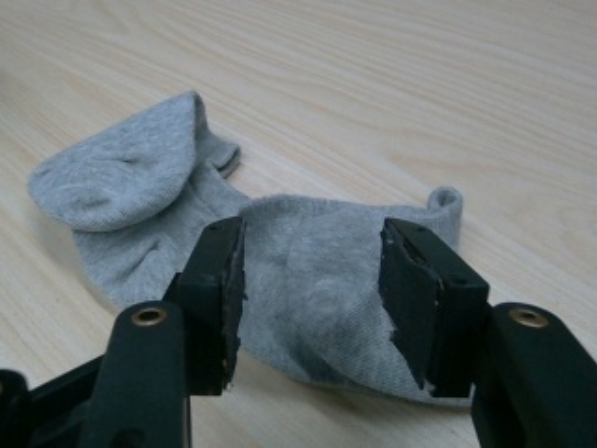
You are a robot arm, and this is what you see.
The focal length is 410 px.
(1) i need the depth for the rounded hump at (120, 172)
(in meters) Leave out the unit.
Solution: 0.168
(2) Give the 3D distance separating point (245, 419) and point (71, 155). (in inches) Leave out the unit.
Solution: 5.2
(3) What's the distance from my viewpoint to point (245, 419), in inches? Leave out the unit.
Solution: 5.1
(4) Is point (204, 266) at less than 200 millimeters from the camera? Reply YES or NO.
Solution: YES
